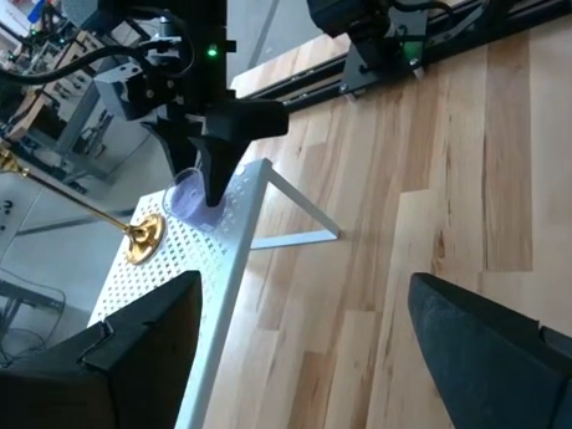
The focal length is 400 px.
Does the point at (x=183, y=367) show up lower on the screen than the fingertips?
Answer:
Yes.
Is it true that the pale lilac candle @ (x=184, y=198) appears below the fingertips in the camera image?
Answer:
No.
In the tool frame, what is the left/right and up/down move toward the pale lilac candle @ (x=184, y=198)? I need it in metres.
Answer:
Shift 0.095 metres to the left and 0.055 metres down.
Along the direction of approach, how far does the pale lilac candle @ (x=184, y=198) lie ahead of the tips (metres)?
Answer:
The pale lilac candle @ (x=184, y=198): 0.289 metres.
